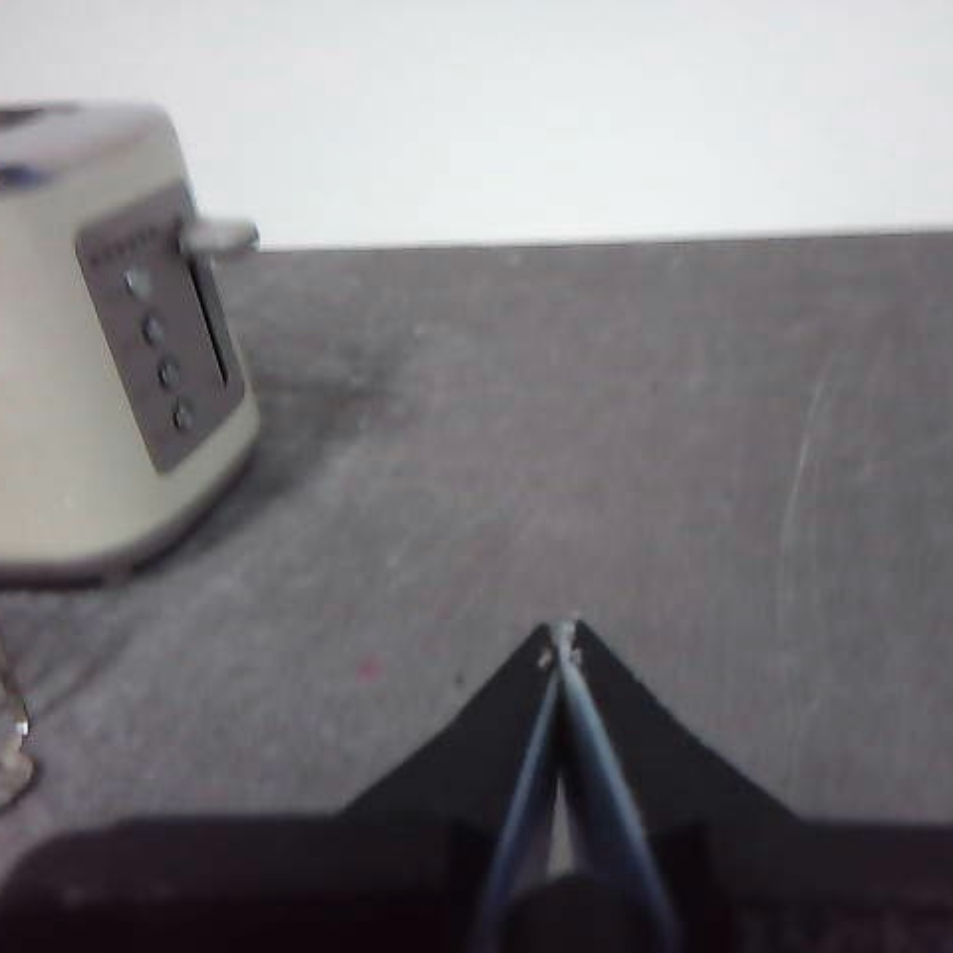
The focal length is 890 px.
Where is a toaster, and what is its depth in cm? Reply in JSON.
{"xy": [60, 328], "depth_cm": 33.4}
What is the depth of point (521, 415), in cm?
50.5
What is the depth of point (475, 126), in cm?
73.6
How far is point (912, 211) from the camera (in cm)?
72.1
